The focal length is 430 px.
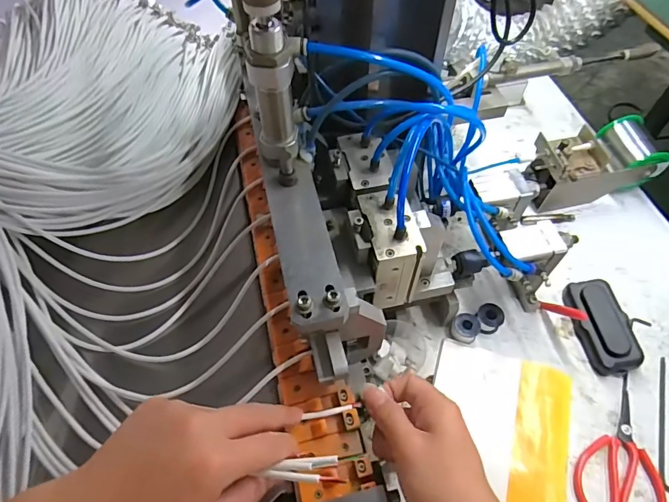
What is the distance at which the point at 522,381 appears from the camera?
474mm

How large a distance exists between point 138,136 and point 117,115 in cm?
3.6

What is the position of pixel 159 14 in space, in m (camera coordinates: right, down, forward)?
(-0.256, -0.346, 0.635)

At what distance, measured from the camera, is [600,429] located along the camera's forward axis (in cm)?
44.9

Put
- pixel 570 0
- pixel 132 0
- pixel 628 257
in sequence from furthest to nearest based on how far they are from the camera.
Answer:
pixel 570 0 > pixel 132 0 > pixel 628 257

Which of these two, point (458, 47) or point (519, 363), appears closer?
point (519, 363)

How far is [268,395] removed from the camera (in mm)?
356

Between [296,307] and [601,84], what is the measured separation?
77.62 inches

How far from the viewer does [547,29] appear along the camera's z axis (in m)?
0.783

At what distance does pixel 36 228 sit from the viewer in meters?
0.369

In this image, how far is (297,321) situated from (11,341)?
0.742 ft

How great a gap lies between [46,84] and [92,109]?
2.03 inches

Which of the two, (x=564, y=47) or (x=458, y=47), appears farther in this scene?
(x=564, y=47)

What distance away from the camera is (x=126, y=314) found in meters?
0.390

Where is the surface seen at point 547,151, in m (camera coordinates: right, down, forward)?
(0.269, -0.125, 0.547)

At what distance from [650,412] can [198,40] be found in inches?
28.22

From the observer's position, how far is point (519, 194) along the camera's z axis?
0.483 metres

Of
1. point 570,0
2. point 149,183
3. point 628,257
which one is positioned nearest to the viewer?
point 149,183

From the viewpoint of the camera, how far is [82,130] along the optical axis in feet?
1.569

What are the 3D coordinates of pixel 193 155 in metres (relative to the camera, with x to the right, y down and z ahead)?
(-0.156, -0.105, 0.481)

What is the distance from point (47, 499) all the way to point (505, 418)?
0.395 metres

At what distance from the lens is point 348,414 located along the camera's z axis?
0.330 m
